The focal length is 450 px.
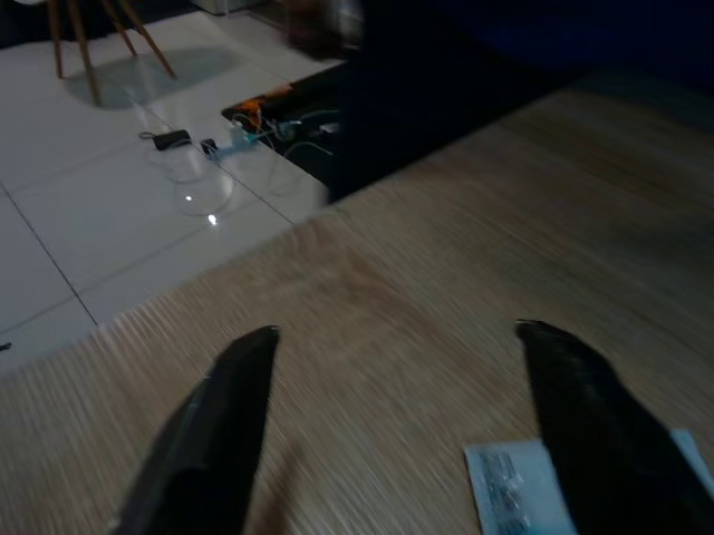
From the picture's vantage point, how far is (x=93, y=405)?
0.17m

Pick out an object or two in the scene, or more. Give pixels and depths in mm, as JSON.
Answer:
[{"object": "small white packet", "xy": [523, 490], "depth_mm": 150}]

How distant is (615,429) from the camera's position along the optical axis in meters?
0.07

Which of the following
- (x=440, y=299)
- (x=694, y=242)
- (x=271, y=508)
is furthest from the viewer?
(x=694, y=242)

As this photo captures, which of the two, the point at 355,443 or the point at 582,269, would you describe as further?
the point at 582,269

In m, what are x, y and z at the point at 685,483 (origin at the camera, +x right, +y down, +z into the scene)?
(0.046, 0.030, 0.064)

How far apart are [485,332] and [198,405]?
143mm

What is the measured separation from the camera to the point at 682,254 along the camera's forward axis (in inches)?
9.11

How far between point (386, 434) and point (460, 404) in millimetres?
31

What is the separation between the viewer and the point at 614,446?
0.07 metres

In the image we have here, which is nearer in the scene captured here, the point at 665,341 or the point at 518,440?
the point at 518,440

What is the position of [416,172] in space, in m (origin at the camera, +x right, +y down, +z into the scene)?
(0.035, -0.058, 0.272)

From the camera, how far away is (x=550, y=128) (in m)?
0.31

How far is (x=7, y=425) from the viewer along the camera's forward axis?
0.16 metres

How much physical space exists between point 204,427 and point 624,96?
1.293 ft

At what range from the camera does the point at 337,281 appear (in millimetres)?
210

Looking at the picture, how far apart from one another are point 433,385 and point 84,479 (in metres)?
0.12

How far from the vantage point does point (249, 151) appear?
158.3 centimetres
